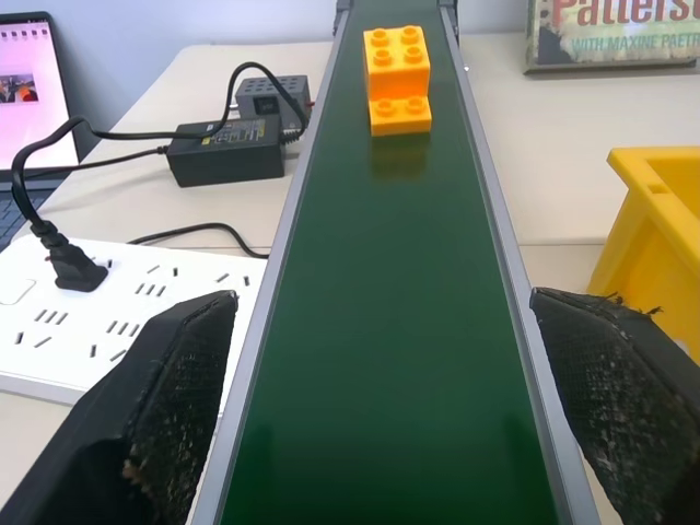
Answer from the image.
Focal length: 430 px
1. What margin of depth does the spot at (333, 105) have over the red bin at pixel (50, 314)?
No red bin in view, so I can't say.
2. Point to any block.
(397, 66)
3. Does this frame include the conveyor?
yes
